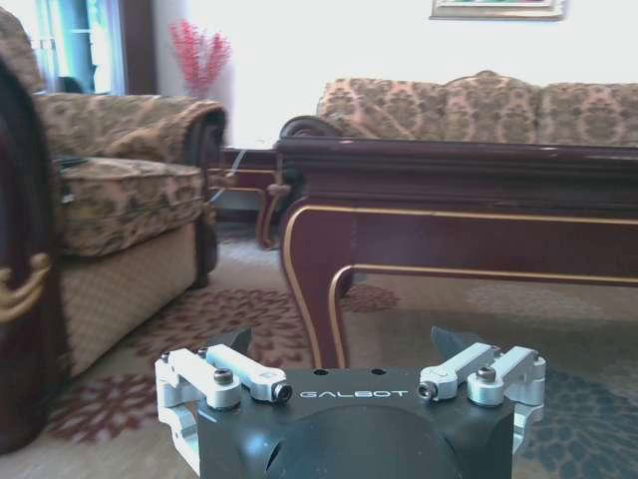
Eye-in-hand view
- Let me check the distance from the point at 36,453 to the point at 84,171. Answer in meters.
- 0.489 meters
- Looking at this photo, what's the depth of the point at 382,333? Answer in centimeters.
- 110.9 centimeters
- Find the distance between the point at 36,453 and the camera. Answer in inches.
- 24.7 inches
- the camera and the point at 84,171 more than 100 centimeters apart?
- no
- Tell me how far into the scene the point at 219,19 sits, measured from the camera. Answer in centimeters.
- 253.2 centimeters
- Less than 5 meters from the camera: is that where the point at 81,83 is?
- yes
